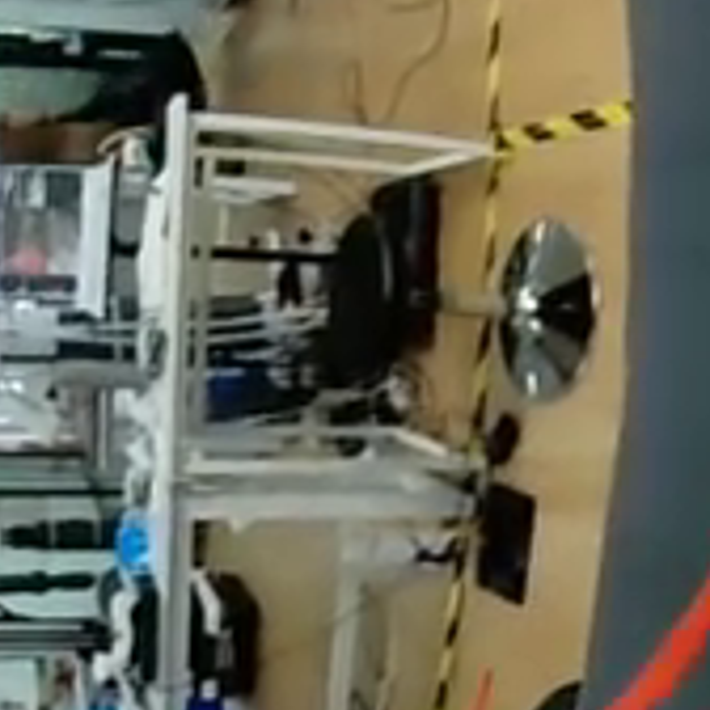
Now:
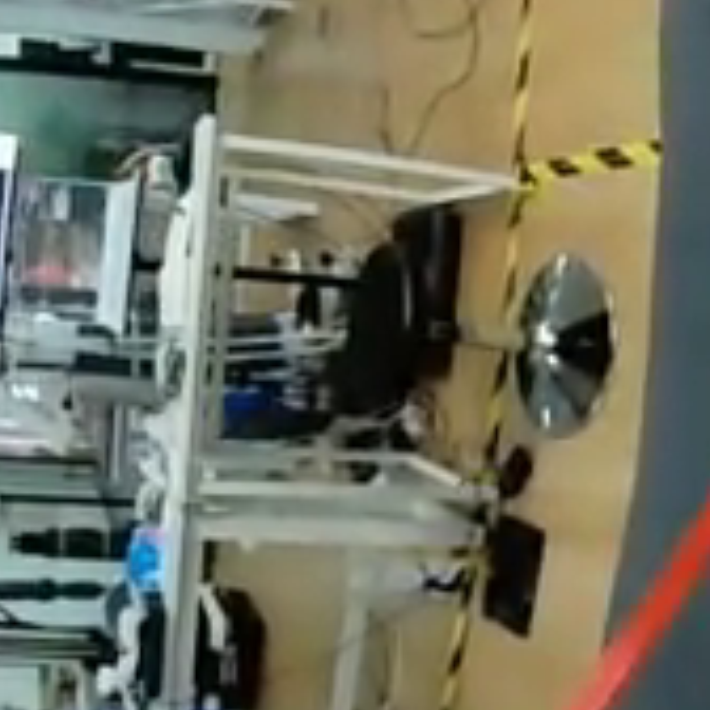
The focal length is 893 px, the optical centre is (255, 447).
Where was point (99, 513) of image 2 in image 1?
[88, 504]
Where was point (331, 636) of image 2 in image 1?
[326, 612]
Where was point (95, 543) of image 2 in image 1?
[85, 533]
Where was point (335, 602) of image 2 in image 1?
[328, 577]
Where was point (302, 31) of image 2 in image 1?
[272, 11]
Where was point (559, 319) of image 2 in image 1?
[541, 283]
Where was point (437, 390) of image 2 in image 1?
[421, 361]
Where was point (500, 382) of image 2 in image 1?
[484, 350]
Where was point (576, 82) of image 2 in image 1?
[547, 46]
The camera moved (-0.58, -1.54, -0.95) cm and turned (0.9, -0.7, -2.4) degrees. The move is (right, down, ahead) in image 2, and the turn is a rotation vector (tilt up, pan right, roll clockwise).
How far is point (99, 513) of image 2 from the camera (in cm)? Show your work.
Match in image 1: (88, 504)
Lens distortion: small
Corrected for the turn = (88, 504) rotated by (-0.9, 0.7, 2.4) degrees = (97, 511)
Parallax in x = 97 - 99 = -2 px, too small to triangulate
Estimated depth ≈ 571.7 cm
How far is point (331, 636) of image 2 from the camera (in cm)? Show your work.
Match in image 1: (326, 612)
Lens distortion: small
Corrected for the turn = (326, 612) rotated by (-0.9, 0.7, 2.4) degrees = (330, 630)
Parallax in y = 630 - 636 = -6 px, too small to triangulate
Estimated depth ≈ 311.5 cm
